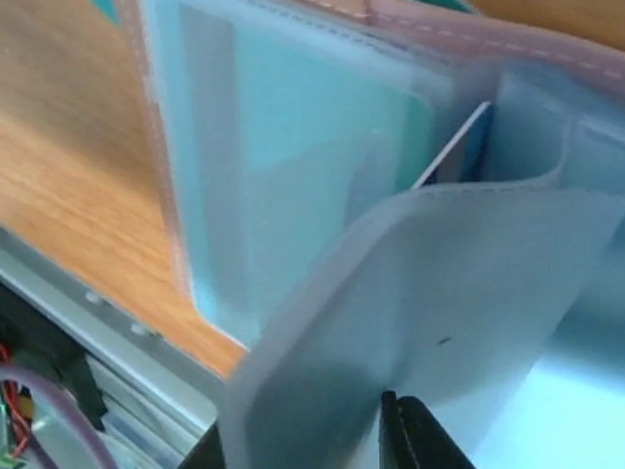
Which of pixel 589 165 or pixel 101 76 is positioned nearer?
pixel 589 165

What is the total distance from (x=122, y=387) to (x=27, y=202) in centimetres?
9.5

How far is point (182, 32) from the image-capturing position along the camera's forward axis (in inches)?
4.46

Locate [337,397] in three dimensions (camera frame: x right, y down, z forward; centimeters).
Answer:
(0.3, 1.8, 7.5)

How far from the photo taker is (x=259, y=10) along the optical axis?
98 mm

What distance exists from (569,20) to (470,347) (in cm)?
4.8

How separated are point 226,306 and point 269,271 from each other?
0.109 feet

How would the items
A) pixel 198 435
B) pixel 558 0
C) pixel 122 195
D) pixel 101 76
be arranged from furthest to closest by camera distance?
pixel 198 435
pixel 122 195
pixel 101 76
pixel 558 0

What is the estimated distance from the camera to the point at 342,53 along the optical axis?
0.303 feet

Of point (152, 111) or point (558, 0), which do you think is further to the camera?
point (152, 111)

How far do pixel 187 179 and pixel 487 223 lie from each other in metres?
0.083

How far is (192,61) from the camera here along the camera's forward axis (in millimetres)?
116

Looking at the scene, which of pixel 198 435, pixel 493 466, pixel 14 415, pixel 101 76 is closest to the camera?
pixel 493 466

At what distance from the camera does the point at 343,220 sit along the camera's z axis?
0.113 m

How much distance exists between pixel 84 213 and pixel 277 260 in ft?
0.316

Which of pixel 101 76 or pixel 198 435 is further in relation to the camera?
pixel 198 435

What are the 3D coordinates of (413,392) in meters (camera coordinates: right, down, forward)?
(0.015, 0.023, 0.095)

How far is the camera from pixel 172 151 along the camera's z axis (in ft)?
0.471

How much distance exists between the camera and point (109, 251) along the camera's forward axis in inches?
8.29

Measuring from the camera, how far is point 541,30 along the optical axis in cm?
7.8

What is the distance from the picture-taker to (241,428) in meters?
0.058

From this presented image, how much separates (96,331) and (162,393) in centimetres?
4.5

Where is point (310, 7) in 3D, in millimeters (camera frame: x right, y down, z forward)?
(0, -33, 91)
